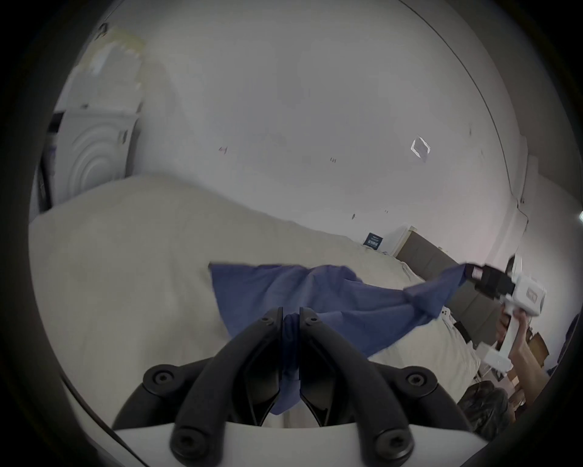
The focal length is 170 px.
Of the two, the point at (373,190) and the point at (383,276), which one is farther back?

The point at (373,190), it's more distant.

Estimate the camera's range to the point at (205,354). Use inches. A rough figure will do.

Roughly 9 in.

distance camera the point at (265,83)
Use inches. A rough figure will do.

Estimated at 29 in.

How far off is the point at (250,136) from whoever took this picture, in inches? A rough figure will do.

Close to 35 in.

Depth to the point at (219,88), please. Use inches. A rough figure will do.

Around 28 in.

Measure the point at (205,354) to the point at (265,83), straight line. Use inches. A rough figure will do.

My estimate is 47 in.

What's the distance between the point at (373,190) and the point at (219,88), in inches? A rough figure will do.

49 in or so.

What is the distance between the camera and the point at (241,126), in inches? A rough figure will do.

Somewhere near 33 in.

